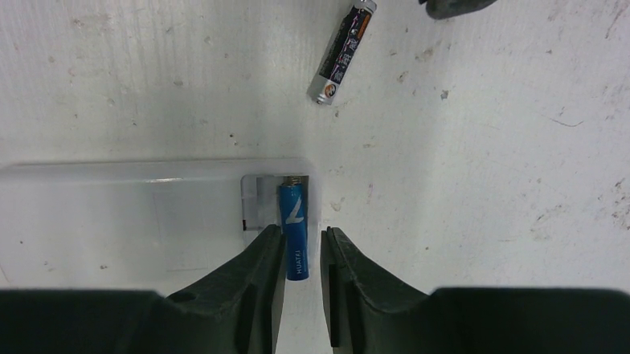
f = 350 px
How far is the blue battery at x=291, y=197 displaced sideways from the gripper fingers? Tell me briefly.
Around 0.2 inches to the left.

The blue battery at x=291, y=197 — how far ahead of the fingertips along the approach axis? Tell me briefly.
0.4 inches in the pointing direction.

